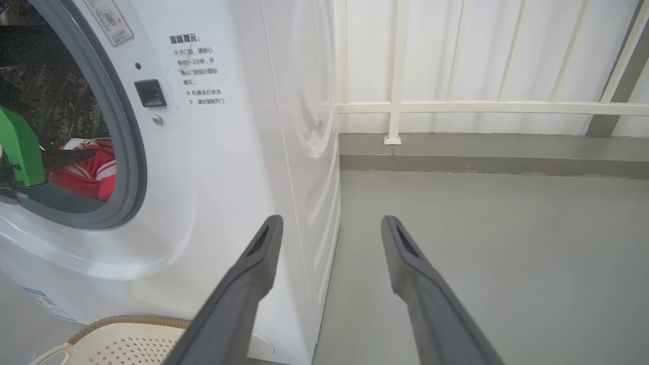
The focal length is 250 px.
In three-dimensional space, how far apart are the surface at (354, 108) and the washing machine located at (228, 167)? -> about 105.1 cm
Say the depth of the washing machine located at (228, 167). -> about 21.6 cm
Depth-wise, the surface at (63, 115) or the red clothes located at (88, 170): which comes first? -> the red clothes located at (88, 170)
